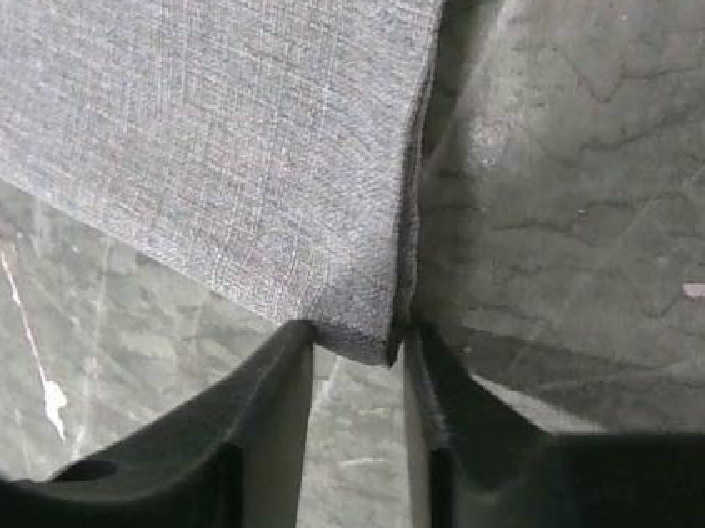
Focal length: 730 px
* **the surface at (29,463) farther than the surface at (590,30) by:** 231 mm
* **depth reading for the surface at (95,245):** 211 mm
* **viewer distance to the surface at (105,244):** 208 mm
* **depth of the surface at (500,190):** 125 mm
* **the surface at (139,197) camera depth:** 171 mm
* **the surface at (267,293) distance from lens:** 159 mm
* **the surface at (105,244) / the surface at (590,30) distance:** 151 mm
